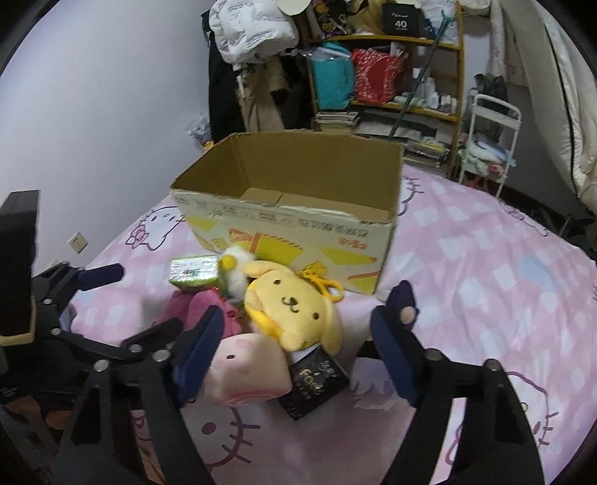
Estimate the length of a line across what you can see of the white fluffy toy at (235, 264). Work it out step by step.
Physical size ≈ 5.3 cm
Opposite edges: (227, 294), (240, 247)
Size in pixels = √((240 - 227)² + (294 - 247)²) = 49 px
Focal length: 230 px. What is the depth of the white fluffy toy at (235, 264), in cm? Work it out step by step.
Distance = focal length · physical size / size in pixels = 230 · 5.3 / 49 = 24.9 cm
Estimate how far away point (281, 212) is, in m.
0.186
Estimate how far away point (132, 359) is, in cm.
9.4
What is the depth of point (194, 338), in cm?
8.2
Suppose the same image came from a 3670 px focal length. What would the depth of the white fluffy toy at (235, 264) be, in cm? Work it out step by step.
Distance = focal length · physical size / size in pixels = 3670 · 5.3 / 49 = 397.0 cm
